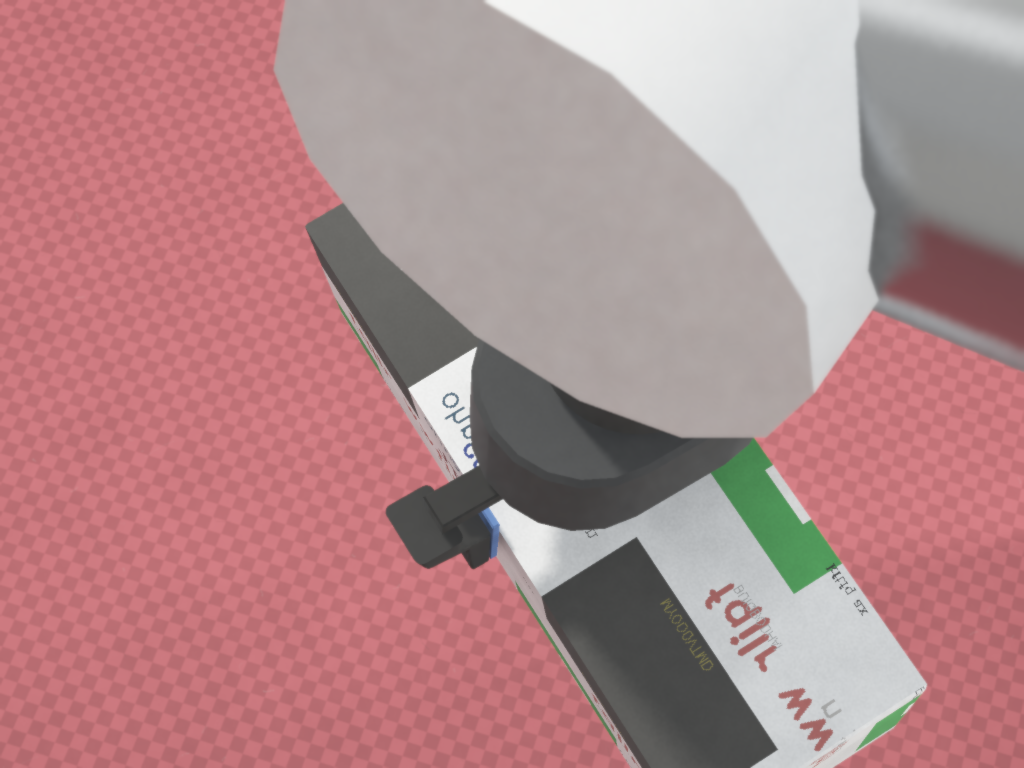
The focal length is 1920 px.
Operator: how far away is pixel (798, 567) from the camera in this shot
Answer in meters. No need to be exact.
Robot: 0.49 m.
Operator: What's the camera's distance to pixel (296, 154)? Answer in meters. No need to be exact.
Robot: 1.70 m.
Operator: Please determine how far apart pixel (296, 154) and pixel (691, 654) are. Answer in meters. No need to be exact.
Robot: 1.26 m.
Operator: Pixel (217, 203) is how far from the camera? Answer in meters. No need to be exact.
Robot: 1.68 m.
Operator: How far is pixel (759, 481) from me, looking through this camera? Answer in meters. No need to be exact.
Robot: 0.50 m.
